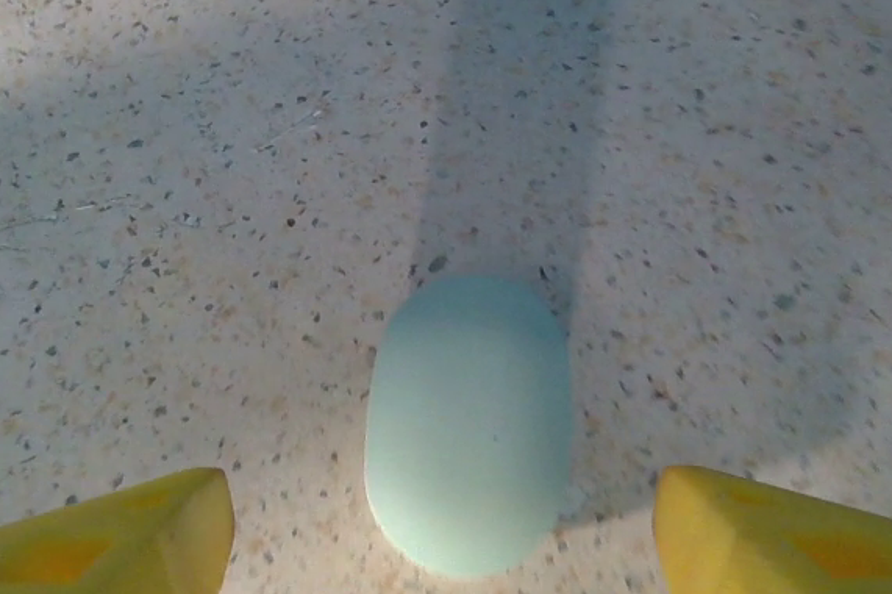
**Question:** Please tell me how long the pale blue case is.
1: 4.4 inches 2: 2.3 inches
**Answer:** 2

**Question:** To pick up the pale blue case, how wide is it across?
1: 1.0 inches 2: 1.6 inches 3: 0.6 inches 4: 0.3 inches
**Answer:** 2

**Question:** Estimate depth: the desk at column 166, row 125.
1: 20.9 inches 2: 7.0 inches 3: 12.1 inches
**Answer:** 2

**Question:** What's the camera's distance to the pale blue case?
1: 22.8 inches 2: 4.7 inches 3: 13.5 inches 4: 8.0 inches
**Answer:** 2

